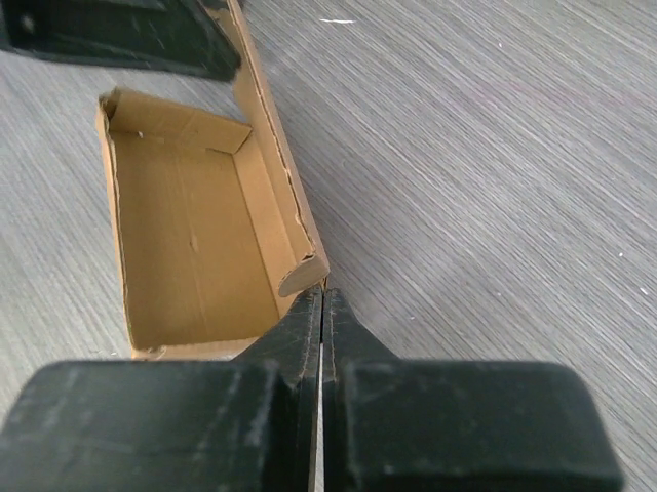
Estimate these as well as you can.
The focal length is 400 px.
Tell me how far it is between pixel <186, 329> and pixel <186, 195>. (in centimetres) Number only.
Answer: 7.3
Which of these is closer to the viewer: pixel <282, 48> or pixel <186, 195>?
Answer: pixel <186, 195>
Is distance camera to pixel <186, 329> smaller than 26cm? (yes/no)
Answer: Yes.
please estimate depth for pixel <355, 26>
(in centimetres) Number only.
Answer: 28.0
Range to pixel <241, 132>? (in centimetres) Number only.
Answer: 23.7
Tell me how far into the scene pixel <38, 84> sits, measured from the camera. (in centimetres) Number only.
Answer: 29.5
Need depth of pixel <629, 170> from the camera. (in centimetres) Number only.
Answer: 23.0
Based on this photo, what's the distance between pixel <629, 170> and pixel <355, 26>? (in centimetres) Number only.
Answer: 19.8
